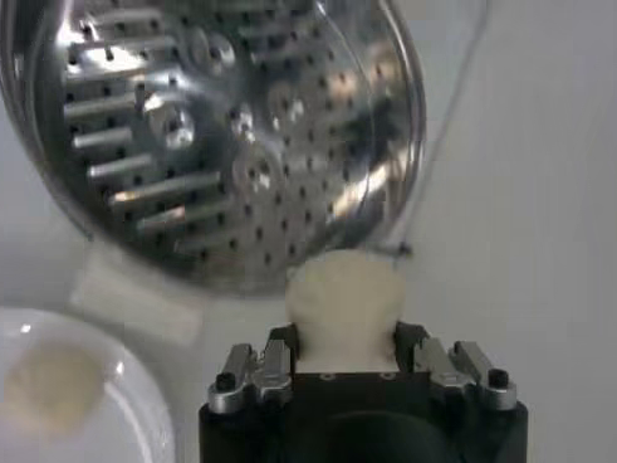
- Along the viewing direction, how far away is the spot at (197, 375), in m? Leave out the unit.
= 0.467
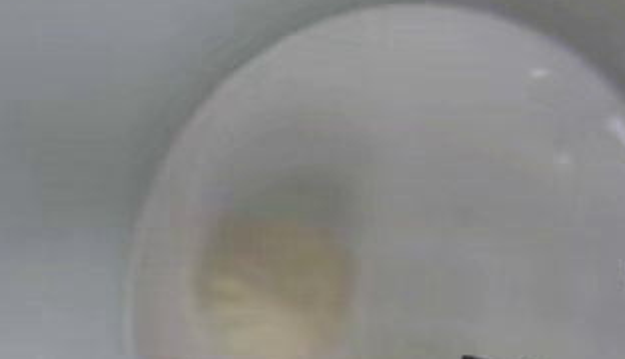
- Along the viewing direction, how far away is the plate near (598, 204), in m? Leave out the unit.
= 0.380
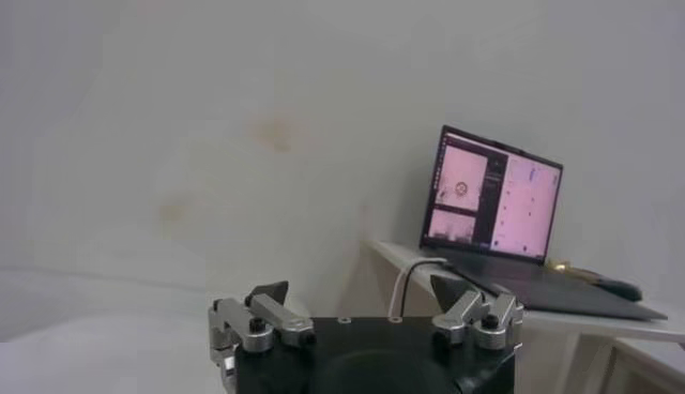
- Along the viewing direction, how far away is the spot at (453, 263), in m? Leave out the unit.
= 0.611
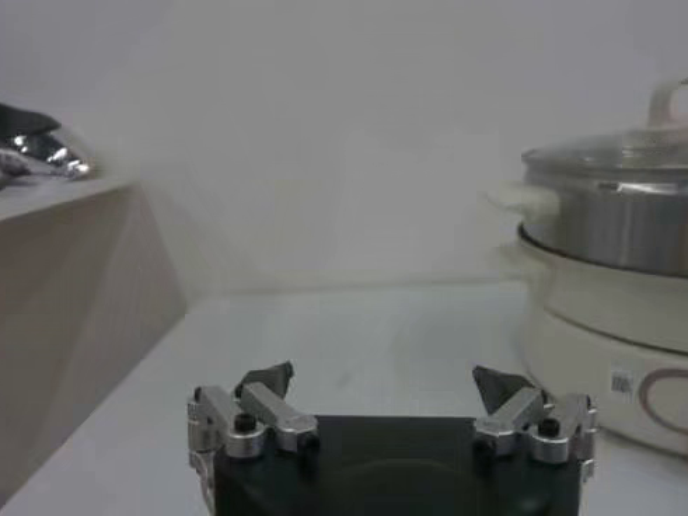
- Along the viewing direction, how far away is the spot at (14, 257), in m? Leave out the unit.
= 0.833
